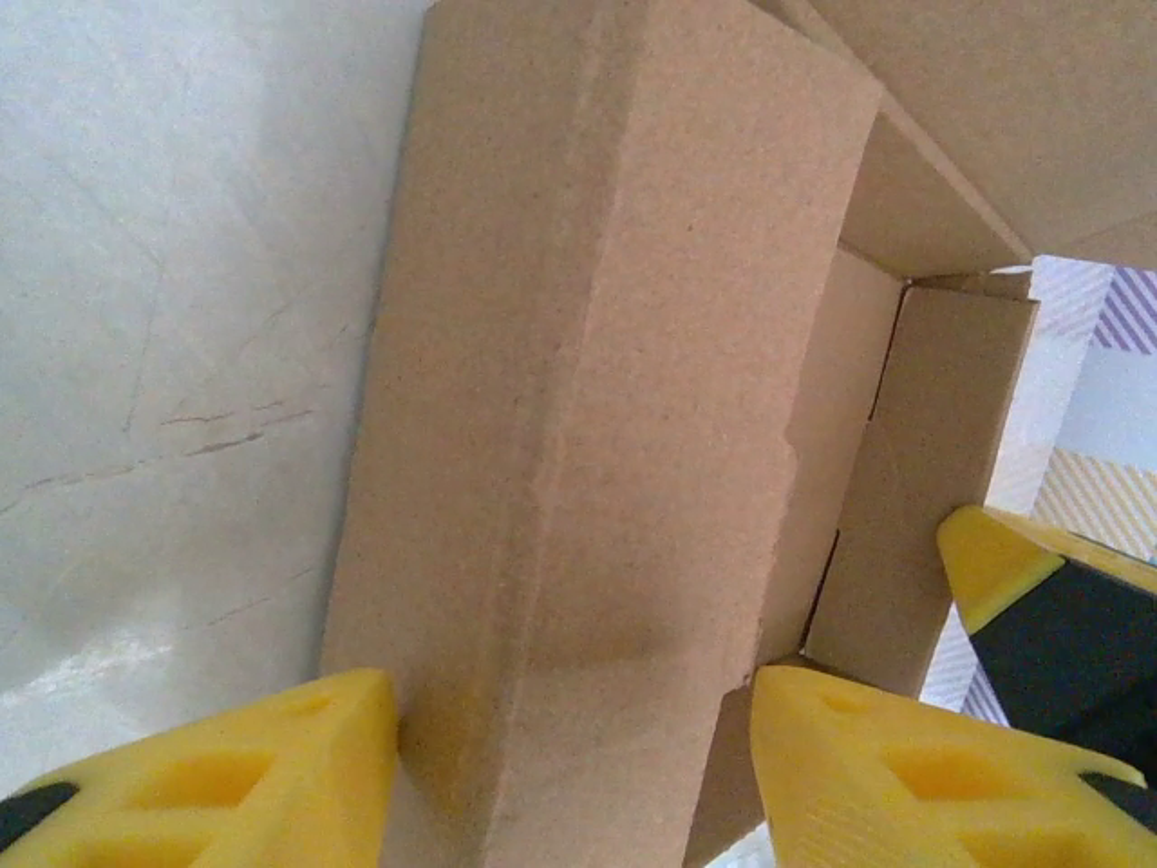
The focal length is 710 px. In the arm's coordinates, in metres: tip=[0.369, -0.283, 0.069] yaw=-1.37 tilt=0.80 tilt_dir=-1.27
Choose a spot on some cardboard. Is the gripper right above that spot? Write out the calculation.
Cardboard: pixel (624, 188)
Where the gripper would land: (574, 705)
Error right in the image ~ 0.007 m
Error up in the image ~ 0.064 m
Image right, in the arm's axes = (cos(yaw), sin(yaw)) = (cos(-1.37), sin(-1.37)) = (0.199, -0.980)
Image up, in the arm's axes = (-sin(yaw), cos(yaw)) = (0.980, 0.199)
Move = error right * image right + error up * image up = 0.007 * (0.199, -0.980) + 0.064 * (0.980, 0.199) = (0.064, 0.006) m
New position = tip + move = (0.369, -0.283) + (0.064, 0.006) = (0.433, -0.277) m
Length of the move = sqrt(0.064**2 + 0.006**2) = 0.064 m
Lined up (within 0.02 m)? 0.064 >= 0.02, so no
